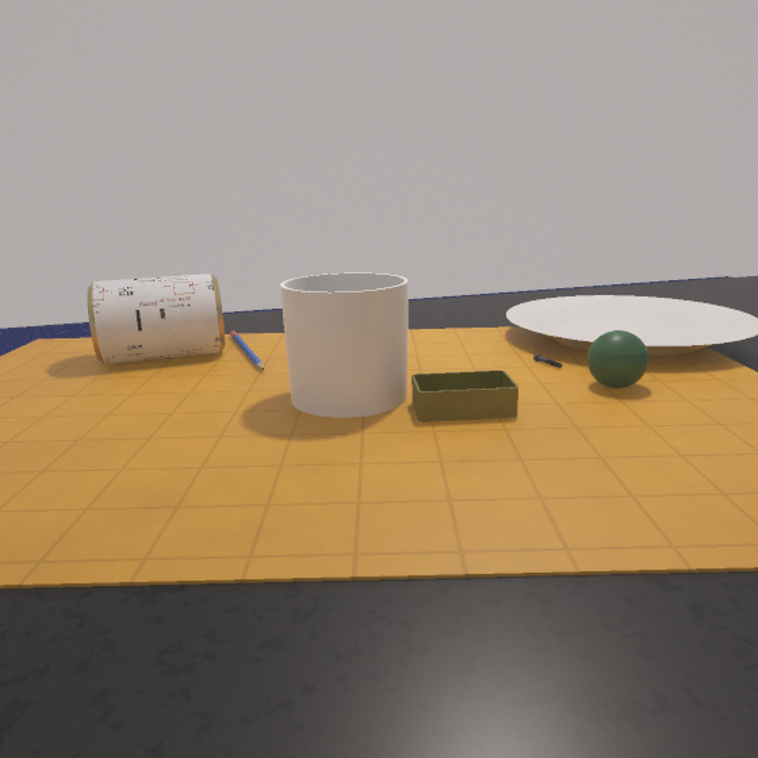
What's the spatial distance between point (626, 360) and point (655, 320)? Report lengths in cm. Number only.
25

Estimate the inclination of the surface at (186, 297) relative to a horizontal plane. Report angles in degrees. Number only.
52

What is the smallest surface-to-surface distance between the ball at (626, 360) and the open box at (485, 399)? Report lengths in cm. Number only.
7

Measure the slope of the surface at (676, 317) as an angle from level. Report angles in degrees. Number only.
19

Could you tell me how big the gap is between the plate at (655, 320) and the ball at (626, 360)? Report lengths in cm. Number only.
3

